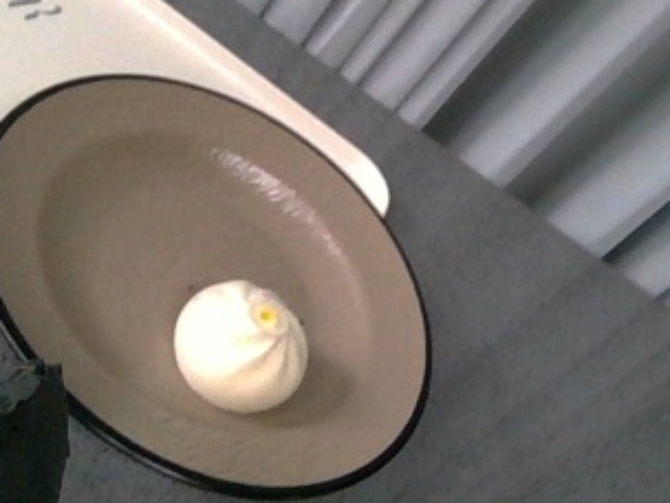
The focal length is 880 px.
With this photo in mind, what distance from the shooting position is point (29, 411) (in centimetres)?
8.8

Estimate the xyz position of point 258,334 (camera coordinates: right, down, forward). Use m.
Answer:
(-0.031, 0.033, 0.360)

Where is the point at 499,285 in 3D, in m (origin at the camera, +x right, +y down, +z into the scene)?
(0.110, 0.022, 0.589)

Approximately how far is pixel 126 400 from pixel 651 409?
0.399 meters

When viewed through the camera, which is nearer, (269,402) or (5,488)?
(5,488)

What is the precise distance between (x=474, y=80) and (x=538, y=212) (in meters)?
0.128

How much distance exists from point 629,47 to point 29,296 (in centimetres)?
43.3

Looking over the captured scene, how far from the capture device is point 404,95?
0.653 m

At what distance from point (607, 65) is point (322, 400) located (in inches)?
13.35

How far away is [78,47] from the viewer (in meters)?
0.504

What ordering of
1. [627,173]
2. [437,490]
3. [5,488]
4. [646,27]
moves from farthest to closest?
1. [627,173]
2. [646,27]
3. [437,490]
4. [5,488]

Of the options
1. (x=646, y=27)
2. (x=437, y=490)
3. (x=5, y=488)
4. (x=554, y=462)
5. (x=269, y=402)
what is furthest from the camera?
(x=646, y=27)

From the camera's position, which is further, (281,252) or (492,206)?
(492,206)

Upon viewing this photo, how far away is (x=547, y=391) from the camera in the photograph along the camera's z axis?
0.545 metres

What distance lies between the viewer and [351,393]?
1.330 feet

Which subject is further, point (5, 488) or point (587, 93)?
point (587, 93)

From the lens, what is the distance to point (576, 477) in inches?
19.97

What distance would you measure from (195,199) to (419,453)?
17.1 cm

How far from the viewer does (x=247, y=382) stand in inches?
13.97

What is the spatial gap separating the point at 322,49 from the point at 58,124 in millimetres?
282

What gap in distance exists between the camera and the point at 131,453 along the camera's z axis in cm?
30.4

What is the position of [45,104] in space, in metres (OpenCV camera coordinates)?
(-0.130, -0.066, 0.389)

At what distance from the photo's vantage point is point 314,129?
578mm
